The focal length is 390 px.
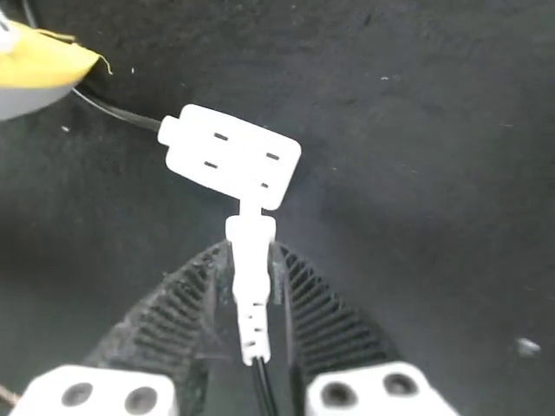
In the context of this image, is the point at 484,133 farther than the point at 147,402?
Yes

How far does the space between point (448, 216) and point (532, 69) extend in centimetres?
6.9

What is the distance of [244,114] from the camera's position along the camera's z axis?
0.169 m

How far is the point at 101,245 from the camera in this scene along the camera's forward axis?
0.610ft

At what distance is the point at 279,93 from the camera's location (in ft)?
0.544

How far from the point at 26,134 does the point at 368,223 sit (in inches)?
6.19

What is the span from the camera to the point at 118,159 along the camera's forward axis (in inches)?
6.88

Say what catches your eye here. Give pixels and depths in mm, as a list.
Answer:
- outlet block (232,156): 152 mm
- white plug (250,290): 121 mm

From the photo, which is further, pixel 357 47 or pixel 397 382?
pixel 357 47

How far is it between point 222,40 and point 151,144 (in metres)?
0.053

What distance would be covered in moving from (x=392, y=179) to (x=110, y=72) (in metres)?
0.129

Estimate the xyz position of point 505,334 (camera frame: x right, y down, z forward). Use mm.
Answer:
(115, 65, 196)

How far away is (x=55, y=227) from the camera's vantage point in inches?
7.25

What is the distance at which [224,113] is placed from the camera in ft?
0.553

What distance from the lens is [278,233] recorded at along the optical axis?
0.183 metres

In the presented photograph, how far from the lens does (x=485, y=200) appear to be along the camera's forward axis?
0.583 feet

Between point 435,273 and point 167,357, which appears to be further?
point 435,273

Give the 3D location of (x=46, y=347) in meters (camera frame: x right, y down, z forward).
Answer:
(-0.115, 0.074, 0.201)
